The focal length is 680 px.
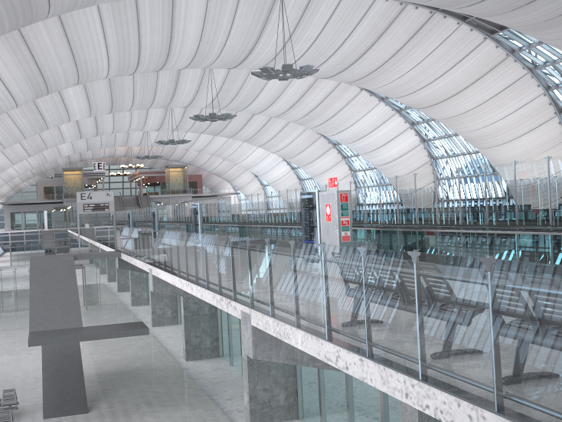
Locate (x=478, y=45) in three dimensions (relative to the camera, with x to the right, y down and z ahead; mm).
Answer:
(13317, -11185, 46278)

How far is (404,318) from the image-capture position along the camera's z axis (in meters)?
5.79

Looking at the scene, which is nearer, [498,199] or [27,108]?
[498,199]

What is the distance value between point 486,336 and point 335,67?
1801 inches

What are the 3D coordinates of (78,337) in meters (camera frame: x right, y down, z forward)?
(-6.16, 3.84, 20.50)

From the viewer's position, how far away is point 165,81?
194 ft

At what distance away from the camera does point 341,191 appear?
50.7 ft

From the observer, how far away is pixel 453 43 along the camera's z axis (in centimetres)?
4616

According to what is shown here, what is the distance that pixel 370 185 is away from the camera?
19973 millimetres

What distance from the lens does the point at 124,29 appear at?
39743 millimetres

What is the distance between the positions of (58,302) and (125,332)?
3.89m

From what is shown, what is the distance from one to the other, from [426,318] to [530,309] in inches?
49.3

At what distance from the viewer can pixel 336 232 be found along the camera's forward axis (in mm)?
15519

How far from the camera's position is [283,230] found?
74.7 feet

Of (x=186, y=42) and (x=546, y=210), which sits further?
(x=186, y=42)

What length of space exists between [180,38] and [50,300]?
76.7 ft

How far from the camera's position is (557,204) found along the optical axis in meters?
12.8

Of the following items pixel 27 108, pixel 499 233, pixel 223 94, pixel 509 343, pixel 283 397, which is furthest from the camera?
pixel 223 94

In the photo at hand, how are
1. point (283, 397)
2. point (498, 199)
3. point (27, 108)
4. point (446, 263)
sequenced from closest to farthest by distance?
1. point (446, 263)
2. point (498, 199)
3. point (283, 397)
4. point (27, 108)

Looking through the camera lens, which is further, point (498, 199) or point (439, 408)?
point (498, 199)

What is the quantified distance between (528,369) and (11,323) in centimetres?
4306

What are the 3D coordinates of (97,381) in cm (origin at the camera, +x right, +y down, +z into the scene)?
(-721, 672, 2654)

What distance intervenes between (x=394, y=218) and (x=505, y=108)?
35601 mm
